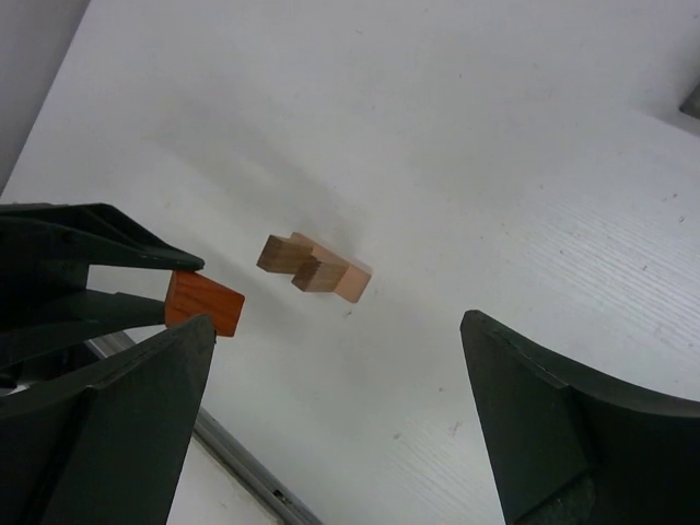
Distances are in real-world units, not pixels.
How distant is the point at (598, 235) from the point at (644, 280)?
approximately 47 mm
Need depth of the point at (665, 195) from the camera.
approximately 329 mm
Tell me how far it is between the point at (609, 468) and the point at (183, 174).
approximately 513 mm
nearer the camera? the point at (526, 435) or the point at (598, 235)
the point at (526, 435)
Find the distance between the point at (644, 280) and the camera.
approximately 330 mm
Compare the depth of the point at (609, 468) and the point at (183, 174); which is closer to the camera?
the point at (609, 468)
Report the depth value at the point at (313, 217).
approximately 436 mm
